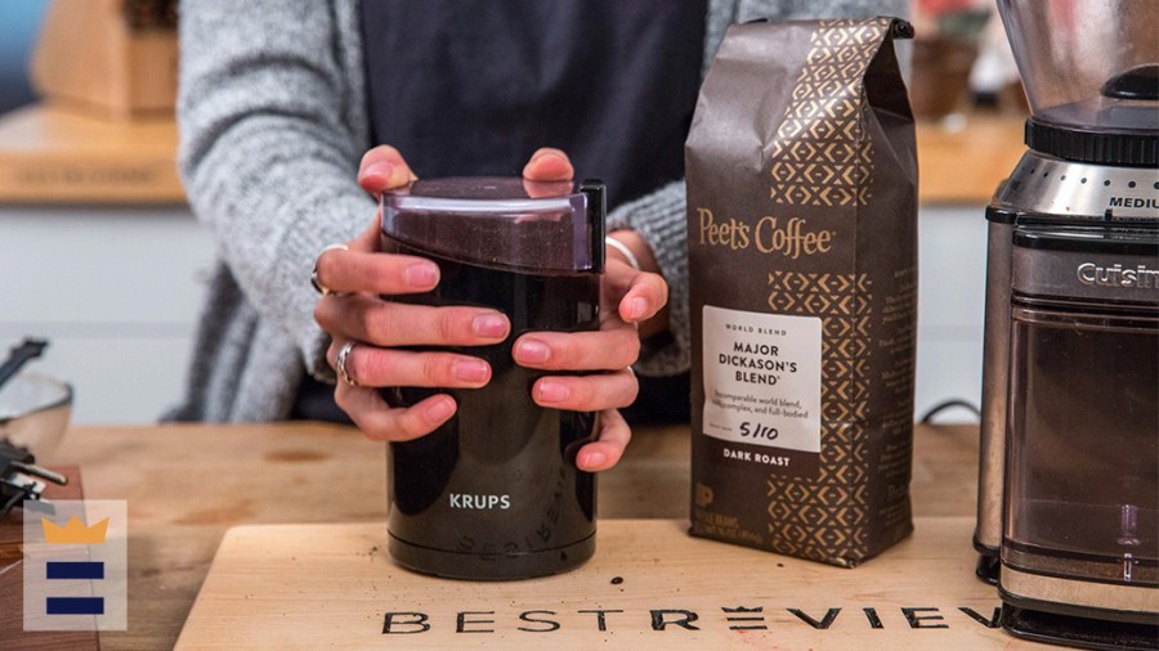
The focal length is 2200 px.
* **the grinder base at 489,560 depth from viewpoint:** 98 cm
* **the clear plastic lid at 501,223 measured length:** 9 cm
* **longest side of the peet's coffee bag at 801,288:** 24 cm
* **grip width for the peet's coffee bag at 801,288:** 10 cm
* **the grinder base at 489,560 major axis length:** 9 cm
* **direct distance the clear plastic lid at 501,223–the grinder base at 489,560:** 15 cm
